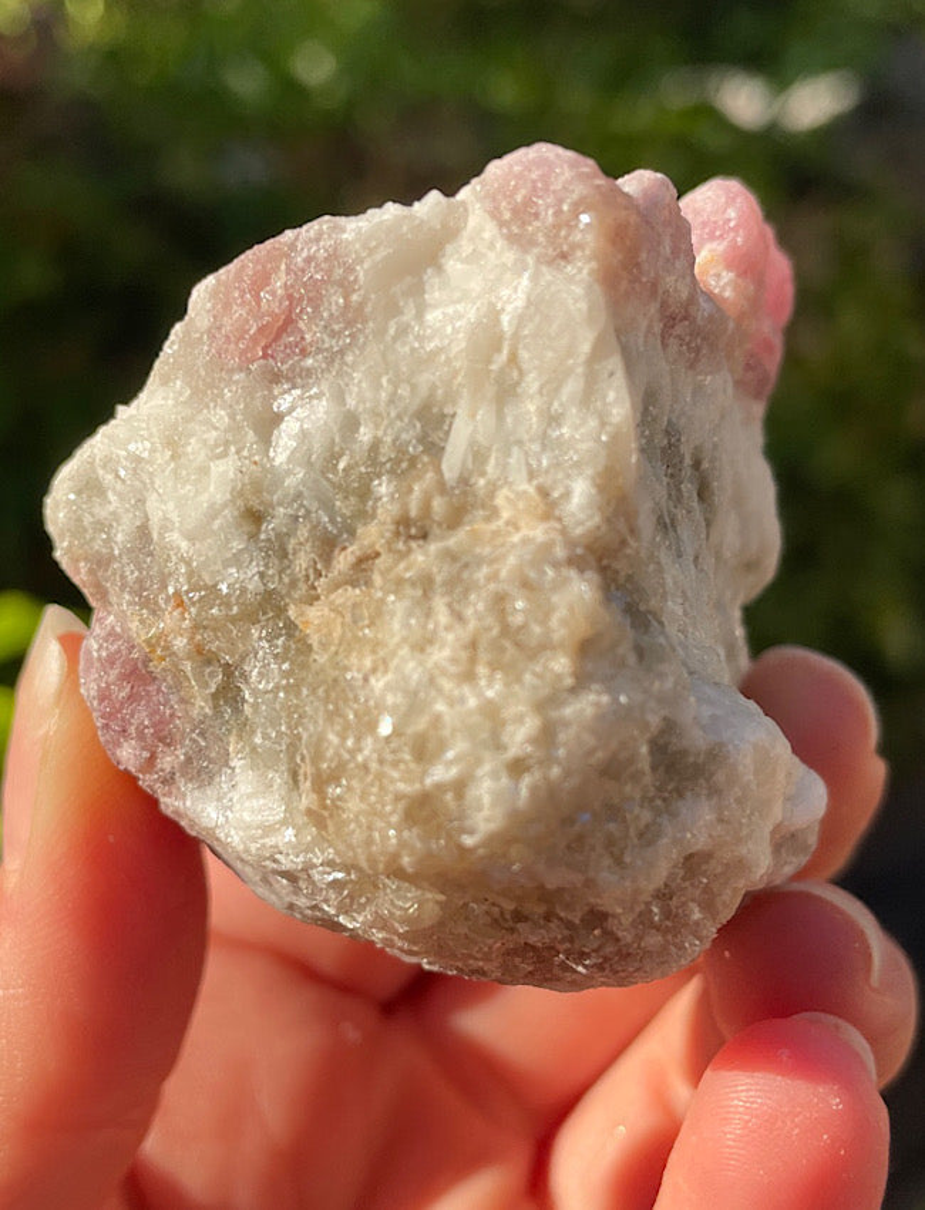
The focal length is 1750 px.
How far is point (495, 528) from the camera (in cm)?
12.8
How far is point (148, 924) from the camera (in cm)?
15.1
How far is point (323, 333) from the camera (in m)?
0.13
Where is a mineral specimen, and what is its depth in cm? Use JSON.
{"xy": [463, 572], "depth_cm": 12.7}
